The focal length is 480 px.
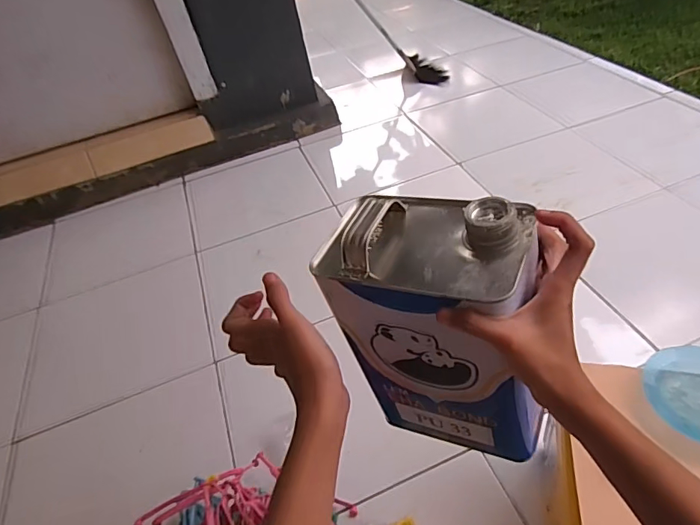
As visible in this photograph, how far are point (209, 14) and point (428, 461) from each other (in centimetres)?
130.9

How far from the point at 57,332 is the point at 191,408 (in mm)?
440

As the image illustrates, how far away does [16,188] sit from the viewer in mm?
1456

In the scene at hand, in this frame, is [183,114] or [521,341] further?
[183,114]

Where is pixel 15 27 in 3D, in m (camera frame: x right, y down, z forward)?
(-0.915, -0.648, 1.400)

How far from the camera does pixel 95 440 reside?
2.979 feet

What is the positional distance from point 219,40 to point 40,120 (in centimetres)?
58.7

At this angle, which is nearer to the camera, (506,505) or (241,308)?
(241,308)

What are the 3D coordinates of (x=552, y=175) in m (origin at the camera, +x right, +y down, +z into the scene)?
(0.575, -0.247, 1.310)

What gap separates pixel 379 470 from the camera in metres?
0.77

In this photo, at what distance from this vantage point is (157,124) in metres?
1.54

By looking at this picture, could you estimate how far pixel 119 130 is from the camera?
1.53m

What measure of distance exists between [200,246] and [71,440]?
0.54 m

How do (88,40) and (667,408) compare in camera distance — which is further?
(88,40)

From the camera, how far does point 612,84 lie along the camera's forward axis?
63.40 inches

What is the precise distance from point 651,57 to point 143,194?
7.174ft

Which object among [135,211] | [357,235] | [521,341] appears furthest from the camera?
[135,211]

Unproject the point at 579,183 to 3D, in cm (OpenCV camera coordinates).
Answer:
(64.8, -22.3, 129.8)

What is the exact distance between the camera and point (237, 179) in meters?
1.55

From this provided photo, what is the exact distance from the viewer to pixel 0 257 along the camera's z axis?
1358mm

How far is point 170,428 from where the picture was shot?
91.8 centimetres

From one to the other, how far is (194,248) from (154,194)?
328mm

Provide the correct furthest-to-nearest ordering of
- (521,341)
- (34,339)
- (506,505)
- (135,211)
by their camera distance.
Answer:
(135,211) > (34,339) > (506,505) > (521,341)
